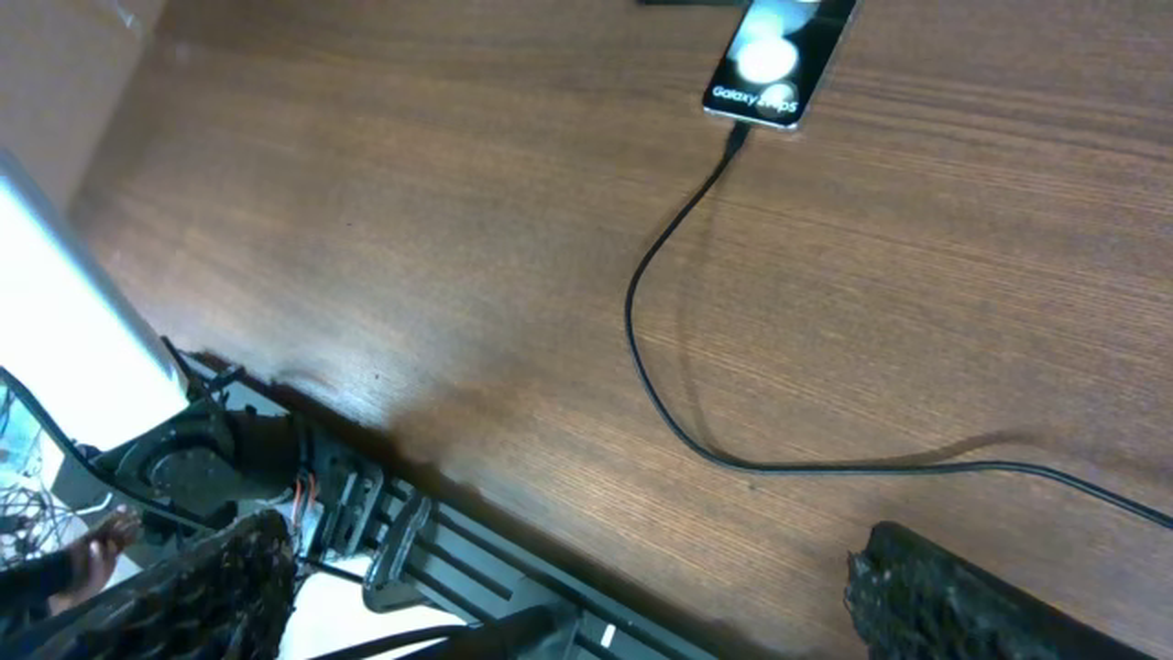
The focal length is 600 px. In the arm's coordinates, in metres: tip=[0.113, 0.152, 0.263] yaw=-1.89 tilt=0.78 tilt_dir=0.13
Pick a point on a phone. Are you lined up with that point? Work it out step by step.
Phone: pixel (772, 66)
Going straight down, the gripper lands at: (776, 504)
Error right in the picture ≈ 0.020 m
Error up in the picture ≈ 0.284 m
Picture right, in the arm's axes = (cos(yaw), sin(yaw)) = (cos(-1.89), sin(-1.89)) = (-0.314, -0.949)
Picture up, in the arm's axes = (-sin(yaw), cos(yaw)) = (0.949, -0.314)
Move = error right * picture right + error up * picture up = 0.020 * (-0.314, -0.949) + 0.284 * (0.949, -0.314) = (0.263, -0.108) m
Target = tip + move = (0.113, 0.152) + (0.263, -0.108) = (0.376, 0.044) m
Length of the move = sqrt(0.263^2 + (-0.108)^2) = 0.284 m
Lined up (within 0.02 m)? 0.284 >= 0.02, so no
